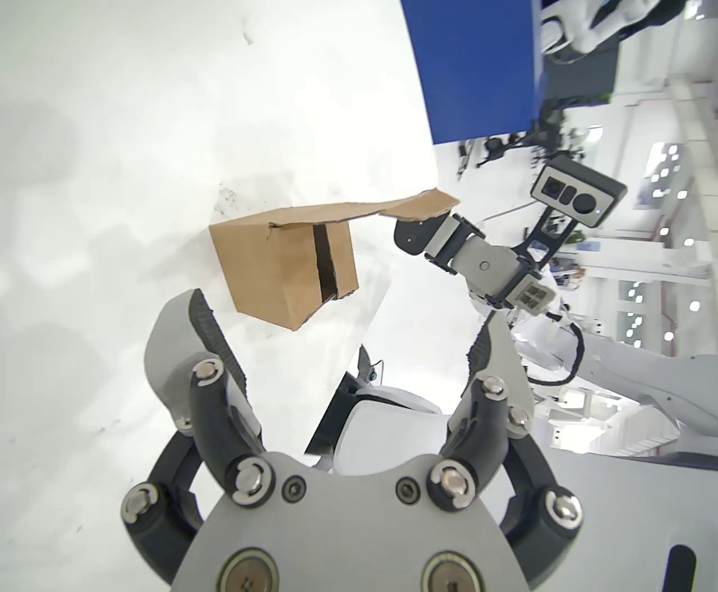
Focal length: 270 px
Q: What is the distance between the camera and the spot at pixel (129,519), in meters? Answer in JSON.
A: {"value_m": 0.061}
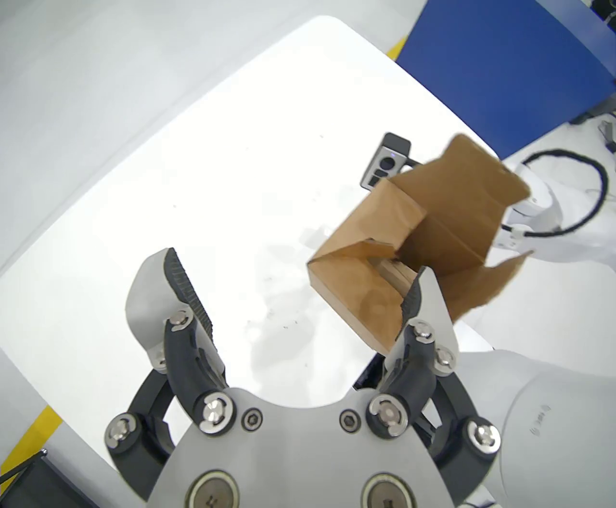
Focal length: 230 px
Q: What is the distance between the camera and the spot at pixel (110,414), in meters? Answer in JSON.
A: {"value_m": 0.333}
